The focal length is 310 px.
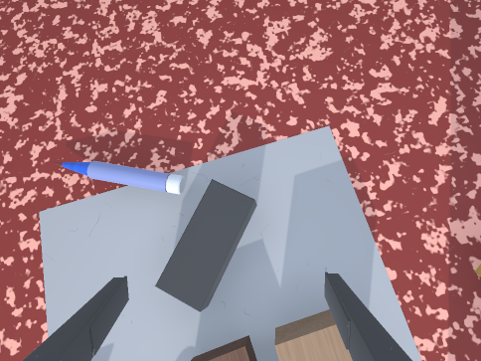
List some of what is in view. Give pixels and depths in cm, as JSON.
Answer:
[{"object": "block", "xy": [207, 246], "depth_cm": 22.7}, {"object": "marker", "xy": [128, 175], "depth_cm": 26.0}]

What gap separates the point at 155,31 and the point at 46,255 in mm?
227

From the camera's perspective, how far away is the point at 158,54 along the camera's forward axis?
0.303 m

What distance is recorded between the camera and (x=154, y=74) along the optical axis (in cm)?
29.8

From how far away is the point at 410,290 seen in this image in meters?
0.231

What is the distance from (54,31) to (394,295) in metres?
0.400

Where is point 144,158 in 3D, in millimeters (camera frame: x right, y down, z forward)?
(-84, -20, 279)

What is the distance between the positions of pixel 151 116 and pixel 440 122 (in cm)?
25.3

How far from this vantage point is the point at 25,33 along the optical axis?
32.7 cm

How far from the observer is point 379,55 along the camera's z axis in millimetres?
276

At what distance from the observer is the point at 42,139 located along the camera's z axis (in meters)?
0.295

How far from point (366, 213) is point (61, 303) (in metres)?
0.249

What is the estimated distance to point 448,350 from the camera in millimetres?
220

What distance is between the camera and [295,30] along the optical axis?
0.292m

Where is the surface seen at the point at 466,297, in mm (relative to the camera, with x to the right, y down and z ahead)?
(163, 83, 225)
